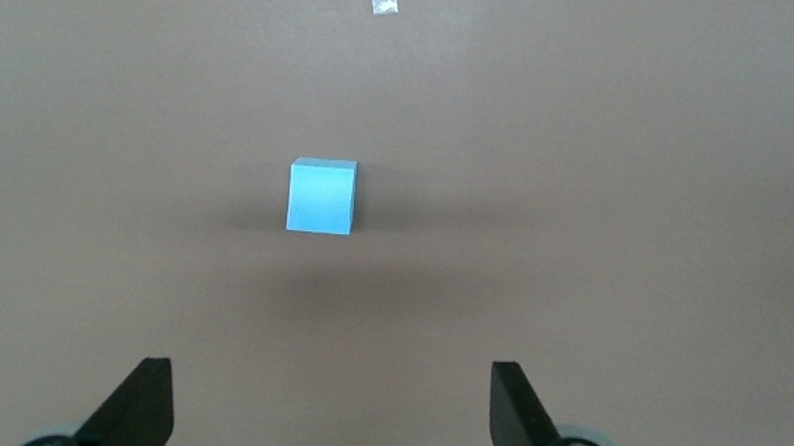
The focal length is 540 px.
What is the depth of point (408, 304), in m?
0.568
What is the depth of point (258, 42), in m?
0.529
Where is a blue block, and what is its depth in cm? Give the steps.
Location: (322, 183)
Edges: (290, 193), (352, 198)
Apparent span = sqrt((352 - 290)**2 + (198 - 193)**2) = 62 px
Real span ~ 5.7 cm
Depth = focal length * real span / apparent span = 540 * 5.7 / 62 = 49.6 cm
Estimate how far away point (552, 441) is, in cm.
11.3
